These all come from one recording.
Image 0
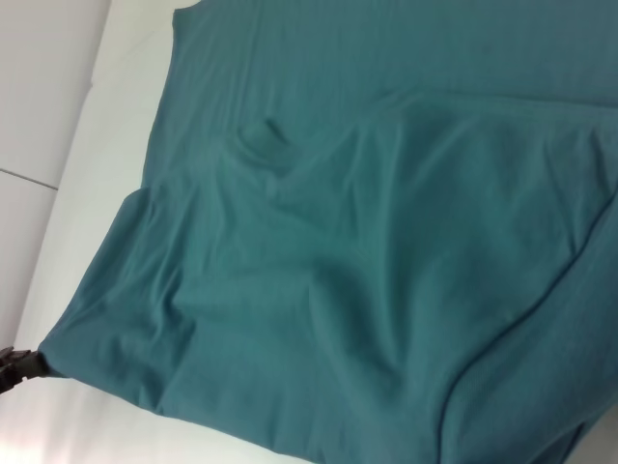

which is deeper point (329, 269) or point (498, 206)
point (329, 269)
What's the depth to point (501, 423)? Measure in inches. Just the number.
9.2
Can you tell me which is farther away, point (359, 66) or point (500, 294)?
point (359, 66)
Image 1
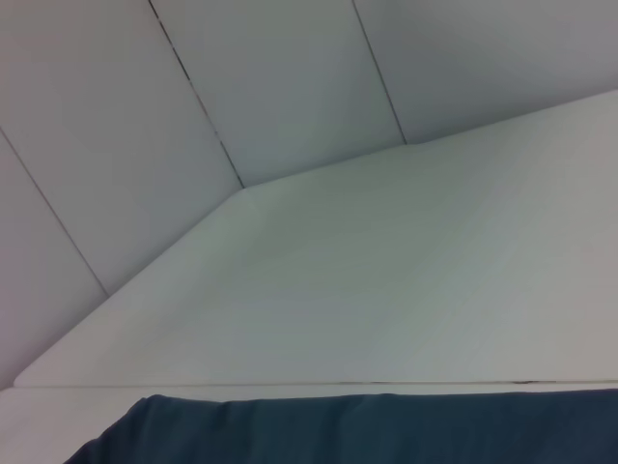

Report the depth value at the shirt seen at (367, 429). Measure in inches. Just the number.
16.2
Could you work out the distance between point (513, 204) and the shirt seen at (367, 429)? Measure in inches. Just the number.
13.2
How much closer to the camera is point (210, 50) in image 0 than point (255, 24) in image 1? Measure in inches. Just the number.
17.6
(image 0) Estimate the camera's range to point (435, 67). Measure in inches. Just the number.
13.3
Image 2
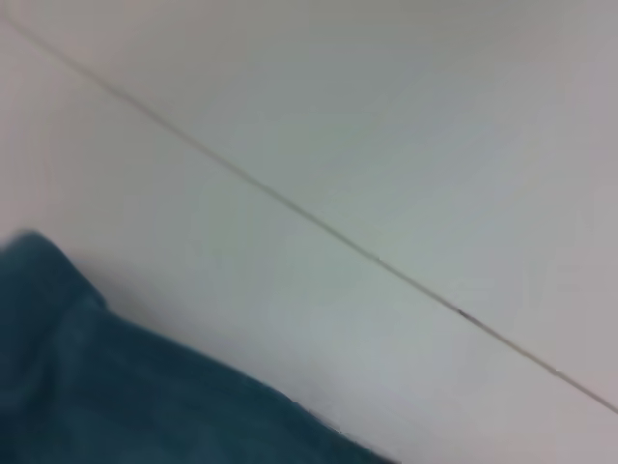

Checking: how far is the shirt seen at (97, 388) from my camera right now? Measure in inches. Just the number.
11.8
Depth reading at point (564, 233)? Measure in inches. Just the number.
17.6
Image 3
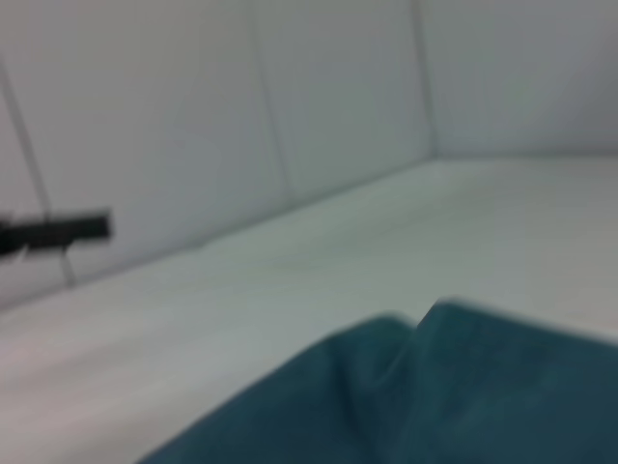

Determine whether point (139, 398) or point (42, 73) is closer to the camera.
point (139, 398)
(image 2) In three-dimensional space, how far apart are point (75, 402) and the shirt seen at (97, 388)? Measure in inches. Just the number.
0.5
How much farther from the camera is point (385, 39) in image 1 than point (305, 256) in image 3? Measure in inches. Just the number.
9.3
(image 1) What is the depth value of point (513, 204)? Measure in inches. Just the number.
25.1
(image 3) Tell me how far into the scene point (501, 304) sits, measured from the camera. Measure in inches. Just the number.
19.0
